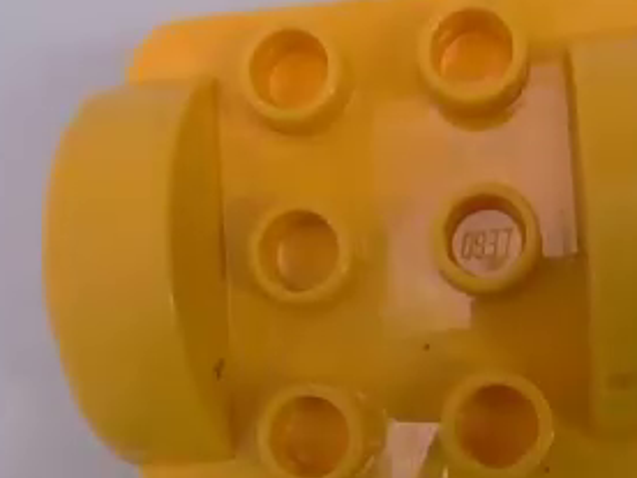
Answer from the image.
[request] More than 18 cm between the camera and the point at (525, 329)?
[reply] no
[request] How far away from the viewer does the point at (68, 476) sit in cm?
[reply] around 11.4 cm
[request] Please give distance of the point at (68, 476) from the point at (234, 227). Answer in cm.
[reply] around 5.0 cm
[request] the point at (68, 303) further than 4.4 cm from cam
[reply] yes
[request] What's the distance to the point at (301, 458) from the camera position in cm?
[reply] around 7.9 cm
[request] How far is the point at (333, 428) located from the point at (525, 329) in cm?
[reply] around 1.9 cm
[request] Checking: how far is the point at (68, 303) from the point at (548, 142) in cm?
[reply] around 4.2 cm
